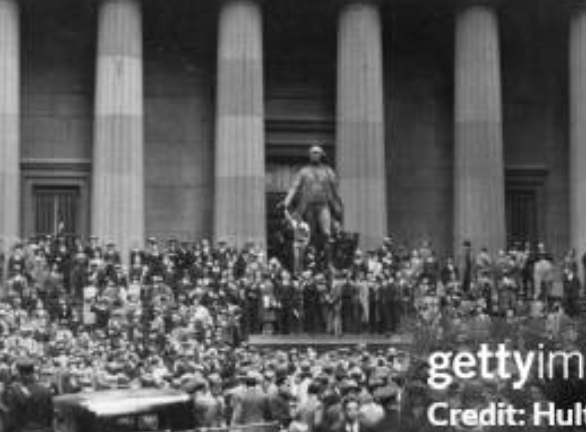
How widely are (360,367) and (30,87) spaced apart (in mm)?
26688

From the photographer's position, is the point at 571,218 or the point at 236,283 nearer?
the point at 236,283

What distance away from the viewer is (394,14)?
47068 millimetres

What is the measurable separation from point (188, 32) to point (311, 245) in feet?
51.8

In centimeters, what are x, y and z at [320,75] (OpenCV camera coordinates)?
(89, -461, 4792)

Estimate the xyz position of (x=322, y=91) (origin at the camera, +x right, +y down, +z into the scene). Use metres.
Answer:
(0.96, -4.09, 47.89)

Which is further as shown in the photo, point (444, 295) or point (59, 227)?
point (59, 227)

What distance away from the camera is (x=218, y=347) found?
30.4m

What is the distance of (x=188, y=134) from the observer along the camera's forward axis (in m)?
47.0

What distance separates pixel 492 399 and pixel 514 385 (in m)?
0.29

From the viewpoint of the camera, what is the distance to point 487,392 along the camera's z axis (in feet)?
42.2

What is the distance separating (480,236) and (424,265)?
749 cm

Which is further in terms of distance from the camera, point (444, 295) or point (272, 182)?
point (272, 182)

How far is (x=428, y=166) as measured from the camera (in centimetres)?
4777

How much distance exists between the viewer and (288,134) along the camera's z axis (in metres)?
47.7

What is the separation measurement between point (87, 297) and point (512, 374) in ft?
71.1

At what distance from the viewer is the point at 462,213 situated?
144ft

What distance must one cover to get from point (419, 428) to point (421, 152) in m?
34.3

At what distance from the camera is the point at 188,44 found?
154ft

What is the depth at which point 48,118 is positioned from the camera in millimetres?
46472

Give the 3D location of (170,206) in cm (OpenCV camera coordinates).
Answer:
(-391, -29, 4658)
